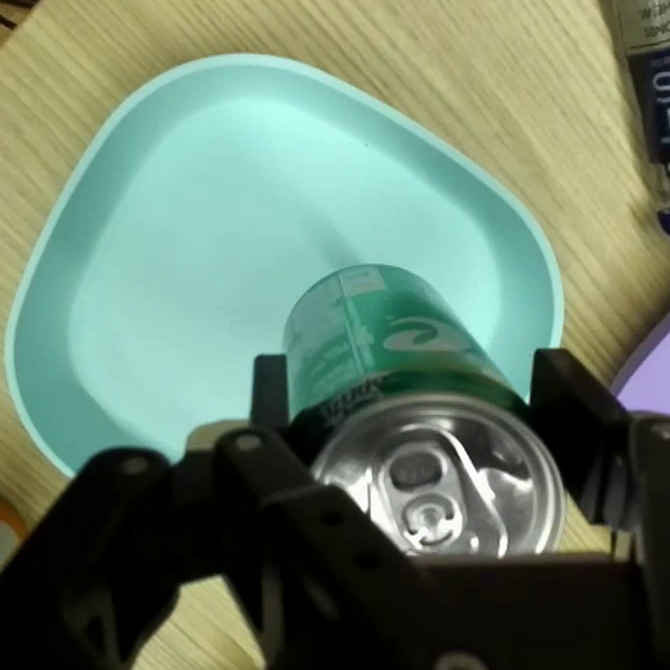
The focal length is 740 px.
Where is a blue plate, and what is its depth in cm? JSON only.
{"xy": [256, 181], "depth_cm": 28.1}
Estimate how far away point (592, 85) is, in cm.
26.7
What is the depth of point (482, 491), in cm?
13.8
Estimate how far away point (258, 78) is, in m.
0.263
